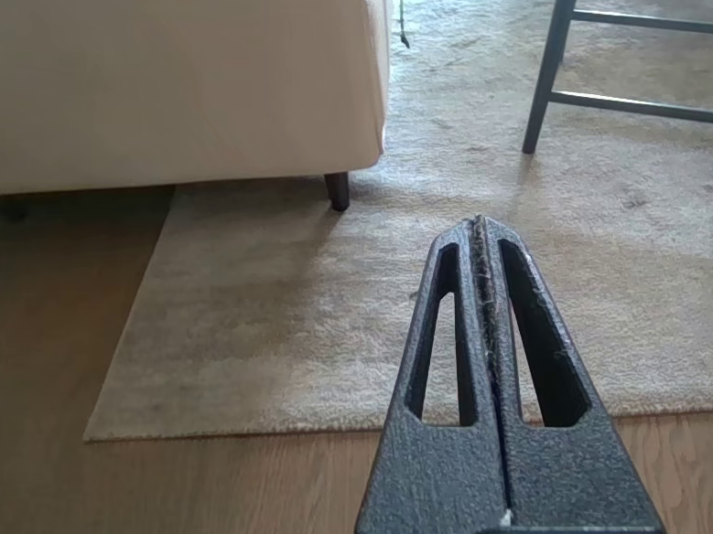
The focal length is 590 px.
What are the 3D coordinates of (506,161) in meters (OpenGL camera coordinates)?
(0.298, 0.210, -1.149)

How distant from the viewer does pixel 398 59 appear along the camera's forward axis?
1419 millimetres

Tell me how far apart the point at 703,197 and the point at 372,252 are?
0.612 m

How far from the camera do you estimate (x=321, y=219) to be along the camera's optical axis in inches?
43.66

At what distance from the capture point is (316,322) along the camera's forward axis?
3.138 feet

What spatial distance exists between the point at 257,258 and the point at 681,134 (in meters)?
0.868

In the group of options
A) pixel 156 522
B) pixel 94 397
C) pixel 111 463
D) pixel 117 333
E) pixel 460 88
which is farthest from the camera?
pixel 460 88

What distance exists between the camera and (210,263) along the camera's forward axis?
107.4 cm

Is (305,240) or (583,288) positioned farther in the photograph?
(305,240)

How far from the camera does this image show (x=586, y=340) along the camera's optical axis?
0.854 m

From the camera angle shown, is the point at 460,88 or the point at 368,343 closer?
the point at 368,343

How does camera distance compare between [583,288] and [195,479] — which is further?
[583,288]

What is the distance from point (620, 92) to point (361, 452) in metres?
0.965

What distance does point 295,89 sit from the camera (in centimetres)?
86.4

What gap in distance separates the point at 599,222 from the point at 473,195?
0.776 feet

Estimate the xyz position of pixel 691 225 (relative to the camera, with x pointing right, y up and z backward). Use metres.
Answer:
(0.585, 0.073, -0.970)

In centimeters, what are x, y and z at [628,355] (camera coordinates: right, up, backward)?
(39.8, -13.0, -82.6)

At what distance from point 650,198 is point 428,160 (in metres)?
0.430

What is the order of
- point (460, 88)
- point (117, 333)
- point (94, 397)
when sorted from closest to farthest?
point (94, 397), point (117, 333), point (460, 88)

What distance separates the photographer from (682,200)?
3.310 feet

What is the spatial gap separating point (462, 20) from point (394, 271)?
0.867 m

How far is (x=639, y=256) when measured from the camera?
942mm

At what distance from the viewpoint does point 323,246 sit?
106.5 centimetres
